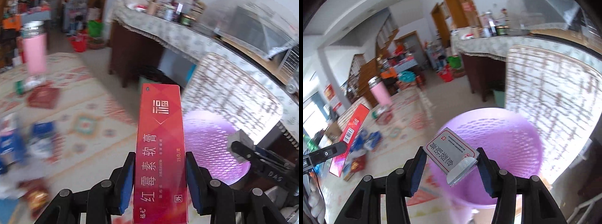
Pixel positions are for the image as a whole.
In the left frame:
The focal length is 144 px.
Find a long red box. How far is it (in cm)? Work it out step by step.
Pixel: (161, 149)
Edges: (136, 156), (185, 156)
Size in the image = 185 - 136 = 49 px
Real size ~ 3.9 cm
Distance from the camera = focal length * real size / size in the image = 144 * 3.9 / 49 = 11.5 cm
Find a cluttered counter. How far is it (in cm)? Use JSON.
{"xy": [181, 31], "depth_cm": 85.8}
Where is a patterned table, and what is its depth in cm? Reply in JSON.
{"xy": [86, 113], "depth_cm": 29.7}
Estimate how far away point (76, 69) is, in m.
0.402
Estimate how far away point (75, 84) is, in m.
0.352
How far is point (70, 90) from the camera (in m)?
0.329
